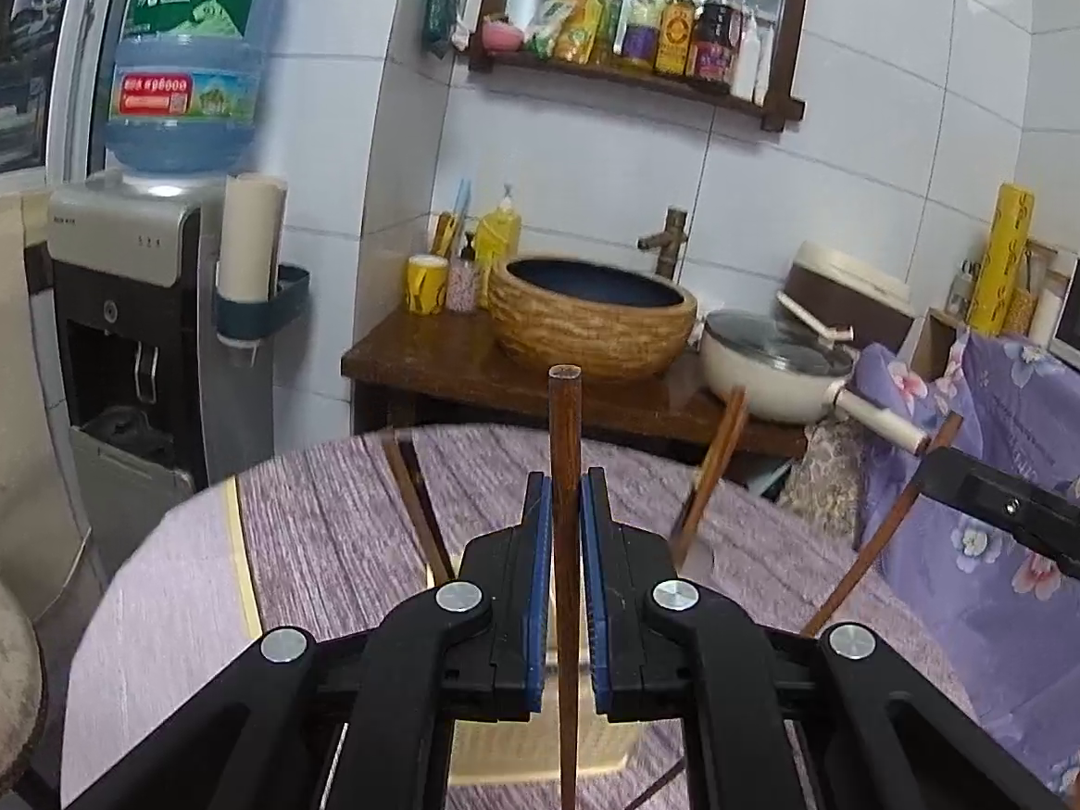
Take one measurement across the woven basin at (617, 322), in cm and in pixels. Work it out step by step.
True size ≈ 33.8 cm
Opposite edges: (490, 303), (689, 333)
Size in pixels = √((689 − 490)² + (333 − 303)²) = 201 px
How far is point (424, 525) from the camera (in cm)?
26.4
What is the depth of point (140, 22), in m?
0.527
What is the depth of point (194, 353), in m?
0.678
